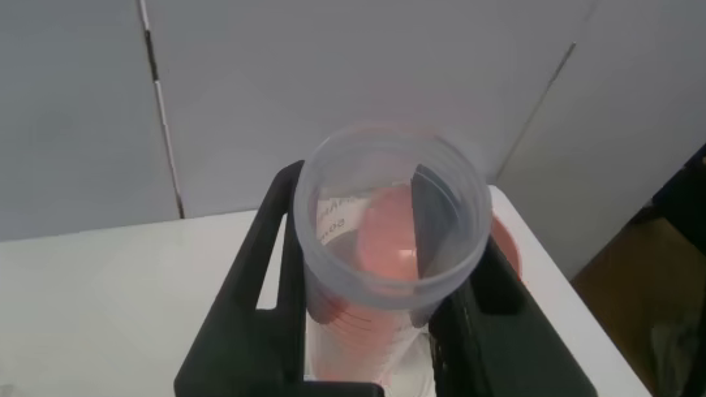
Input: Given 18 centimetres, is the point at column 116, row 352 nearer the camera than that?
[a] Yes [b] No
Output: b
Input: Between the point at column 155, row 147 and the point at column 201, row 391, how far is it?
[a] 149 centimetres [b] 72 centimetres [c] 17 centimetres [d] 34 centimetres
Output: d
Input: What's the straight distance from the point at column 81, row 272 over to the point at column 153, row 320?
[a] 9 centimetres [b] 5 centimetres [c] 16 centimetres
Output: a
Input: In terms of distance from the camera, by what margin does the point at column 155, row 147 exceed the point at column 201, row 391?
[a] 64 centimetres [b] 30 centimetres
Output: b
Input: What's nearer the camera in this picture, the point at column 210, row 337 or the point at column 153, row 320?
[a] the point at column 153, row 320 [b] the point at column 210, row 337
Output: b
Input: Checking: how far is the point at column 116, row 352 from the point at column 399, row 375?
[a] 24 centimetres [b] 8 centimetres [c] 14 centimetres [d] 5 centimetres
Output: a
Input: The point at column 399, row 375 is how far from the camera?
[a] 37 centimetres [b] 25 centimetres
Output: a
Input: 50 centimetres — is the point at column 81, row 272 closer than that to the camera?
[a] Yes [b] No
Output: a
